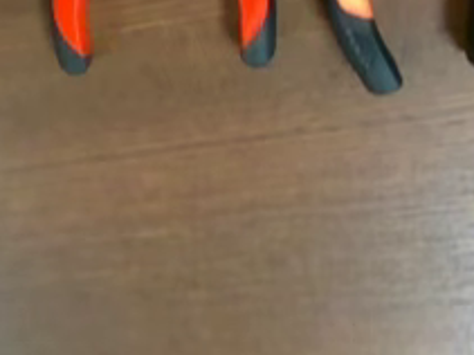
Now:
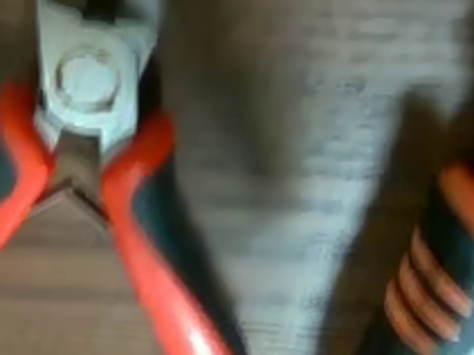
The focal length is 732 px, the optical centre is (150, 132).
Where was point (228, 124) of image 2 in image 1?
out of view
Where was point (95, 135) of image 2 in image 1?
out of view
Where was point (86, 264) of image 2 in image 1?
out of view
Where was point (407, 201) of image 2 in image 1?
out of view
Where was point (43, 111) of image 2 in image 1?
out of view
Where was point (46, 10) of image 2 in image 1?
out of view
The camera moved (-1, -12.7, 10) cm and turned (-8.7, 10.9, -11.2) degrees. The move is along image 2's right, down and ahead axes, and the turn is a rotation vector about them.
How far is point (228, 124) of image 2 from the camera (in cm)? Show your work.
Same point in image 1: out of view, so can't triangulate
Depth ≈ 10.5 cm
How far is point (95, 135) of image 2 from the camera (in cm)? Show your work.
Same point in image 1: out of view, so can't triangulate
Depth ≈ 9.8 cm
